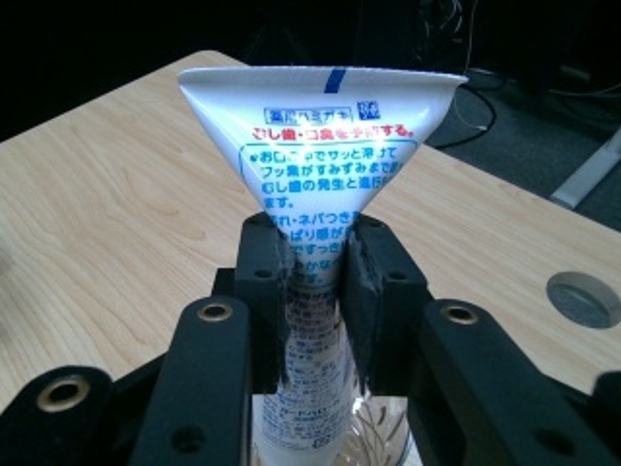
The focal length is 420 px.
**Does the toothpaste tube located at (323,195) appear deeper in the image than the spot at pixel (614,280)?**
No

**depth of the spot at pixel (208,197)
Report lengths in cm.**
Roughly 39.5 cm

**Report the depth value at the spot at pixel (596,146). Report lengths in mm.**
Roughly 1464 mm

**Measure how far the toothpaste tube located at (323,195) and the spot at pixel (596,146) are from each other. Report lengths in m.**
Roughly 1.683 m

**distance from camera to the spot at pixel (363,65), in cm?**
Roughly 143.3 cm

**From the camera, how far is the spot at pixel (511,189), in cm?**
Roughly 40.3 cm

